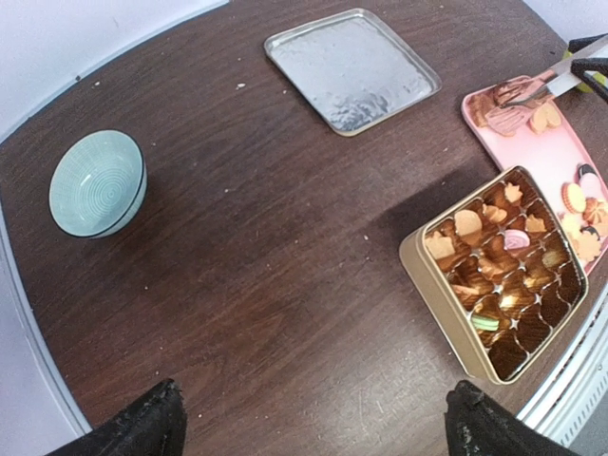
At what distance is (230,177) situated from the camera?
1.076 ft

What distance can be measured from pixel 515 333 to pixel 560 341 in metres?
0.14

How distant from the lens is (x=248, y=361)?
0.937ft

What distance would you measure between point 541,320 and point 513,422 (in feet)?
0.96

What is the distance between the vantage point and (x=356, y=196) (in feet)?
1.10

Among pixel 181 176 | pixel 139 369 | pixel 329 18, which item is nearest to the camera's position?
pixel 139 369

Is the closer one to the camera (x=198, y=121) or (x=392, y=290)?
(x=392, y=290)

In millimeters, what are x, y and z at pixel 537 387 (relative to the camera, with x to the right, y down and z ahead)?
(282, 187, 304)

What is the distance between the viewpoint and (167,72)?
0.35m

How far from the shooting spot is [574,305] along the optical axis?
27.8cm

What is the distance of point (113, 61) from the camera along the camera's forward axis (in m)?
0.35

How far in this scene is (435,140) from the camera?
36.6 centimetres

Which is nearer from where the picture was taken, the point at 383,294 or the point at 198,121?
the point at 383,294

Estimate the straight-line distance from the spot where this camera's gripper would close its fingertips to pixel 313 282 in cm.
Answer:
21.7

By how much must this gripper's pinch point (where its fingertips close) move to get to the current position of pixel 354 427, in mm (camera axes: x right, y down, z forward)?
(41, 136, 185)

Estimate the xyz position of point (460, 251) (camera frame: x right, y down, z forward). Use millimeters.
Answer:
(146, 13, 293)

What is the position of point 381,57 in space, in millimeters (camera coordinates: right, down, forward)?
(96, -250, 389)

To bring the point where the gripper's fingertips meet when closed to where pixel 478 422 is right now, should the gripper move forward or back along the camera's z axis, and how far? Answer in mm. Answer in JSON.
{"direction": "back", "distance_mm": 23}

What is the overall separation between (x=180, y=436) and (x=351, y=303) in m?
0.23

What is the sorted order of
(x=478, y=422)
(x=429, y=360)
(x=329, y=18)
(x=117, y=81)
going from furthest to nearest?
(x=329, y=18) → (x=117, y=81) → (x=429, y=360) → (x=478, y=422)

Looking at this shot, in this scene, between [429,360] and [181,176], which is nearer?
[429,360]

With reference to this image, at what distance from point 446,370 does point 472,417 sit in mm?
263

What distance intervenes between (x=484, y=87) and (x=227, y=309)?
18.44 inches

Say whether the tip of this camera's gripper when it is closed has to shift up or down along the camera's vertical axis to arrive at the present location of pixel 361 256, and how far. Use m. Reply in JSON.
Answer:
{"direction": "up", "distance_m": 0.034}

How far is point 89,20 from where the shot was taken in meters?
0.29

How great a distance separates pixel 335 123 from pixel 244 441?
355 millimetres

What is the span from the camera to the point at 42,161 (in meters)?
0.31
